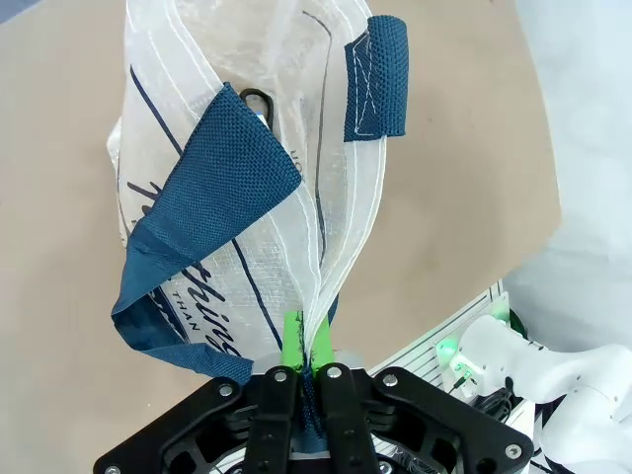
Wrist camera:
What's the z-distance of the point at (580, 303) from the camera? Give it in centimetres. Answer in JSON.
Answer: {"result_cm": 110.6}
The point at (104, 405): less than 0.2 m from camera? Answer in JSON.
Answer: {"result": false}
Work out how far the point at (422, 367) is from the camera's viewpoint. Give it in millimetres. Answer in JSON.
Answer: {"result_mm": 705}
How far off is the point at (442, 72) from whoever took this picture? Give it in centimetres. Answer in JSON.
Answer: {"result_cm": 42.9}
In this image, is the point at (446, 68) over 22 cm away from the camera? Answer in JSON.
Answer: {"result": true}
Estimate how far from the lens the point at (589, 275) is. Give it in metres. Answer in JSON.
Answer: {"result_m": 1.027}
